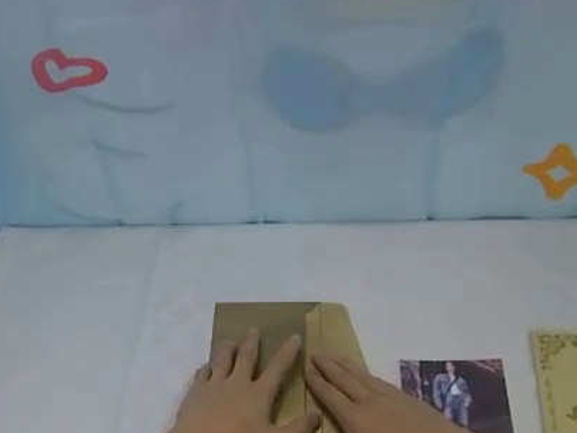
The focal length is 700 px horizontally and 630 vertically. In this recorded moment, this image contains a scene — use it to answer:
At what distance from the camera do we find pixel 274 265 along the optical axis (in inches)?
31.11

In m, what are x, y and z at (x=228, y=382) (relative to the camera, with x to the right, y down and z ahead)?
(-0.055, 0.166, 0.625)

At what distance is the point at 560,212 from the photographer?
2.703 ft

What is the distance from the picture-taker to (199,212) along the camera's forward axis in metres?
0.820

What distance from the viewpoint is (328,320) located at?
73.2 cm

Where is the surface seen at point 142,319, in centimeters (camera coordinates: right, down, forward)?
(-15.8, 12.4, 74.1)

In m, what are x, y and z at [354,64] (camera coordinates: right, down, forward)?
(0.055, -0.147, 0.631)

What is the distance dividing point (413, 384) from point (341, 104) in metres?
0.298

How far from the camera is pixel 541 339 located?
0.704 m

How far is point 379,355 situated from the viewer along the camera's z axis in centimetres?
70.4

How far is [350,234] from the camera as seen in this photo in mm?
820

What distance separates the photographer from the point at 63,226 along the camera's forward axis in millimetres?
844

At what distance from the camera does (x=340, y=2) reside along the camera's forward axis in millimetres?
579

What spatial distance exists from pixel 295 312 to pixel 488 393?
196mm
